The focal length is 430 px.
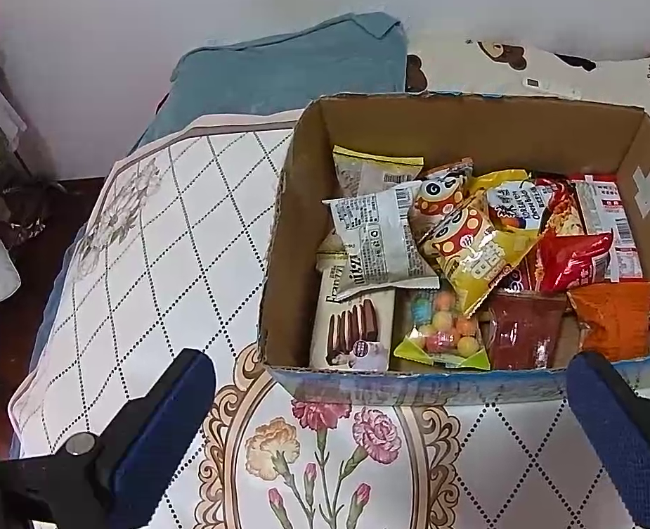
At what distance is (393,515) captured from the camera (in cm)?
29.9

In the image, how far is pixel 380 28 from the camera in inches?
41.85

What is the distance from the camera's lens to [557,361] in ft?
1.05

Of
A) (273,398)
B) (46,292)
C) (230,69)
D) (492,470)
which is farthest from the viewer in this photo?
(46,292)

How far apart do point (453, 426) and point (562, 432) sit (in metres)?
0.09

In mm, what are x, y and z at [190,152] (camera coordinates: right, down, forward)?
(-181, -142, 535)

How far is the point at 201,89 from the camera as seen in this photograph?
3.856 feet

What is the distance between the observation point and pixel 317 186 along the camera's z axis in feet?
1.32

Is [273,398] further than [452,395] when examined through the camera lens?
Yes

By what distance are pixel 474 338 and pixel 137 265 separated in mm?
352

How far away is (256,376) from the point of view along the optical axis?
1.209ft

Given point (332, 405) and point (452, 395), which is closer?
point (452, 395)

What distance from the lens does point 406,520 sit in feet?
0.97

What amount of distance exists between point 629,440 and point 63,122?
2063 millimetres

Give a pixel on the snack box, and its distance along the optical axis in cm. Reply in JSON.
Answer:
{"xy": [457, 385], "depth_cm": 25.9}

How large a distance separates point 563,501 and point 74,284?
55.6 centimetres

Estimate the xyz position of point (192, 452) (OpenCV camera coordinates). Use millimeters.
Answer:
(-121, 166, 345)

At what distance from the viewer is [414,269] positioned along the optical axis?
0.34m
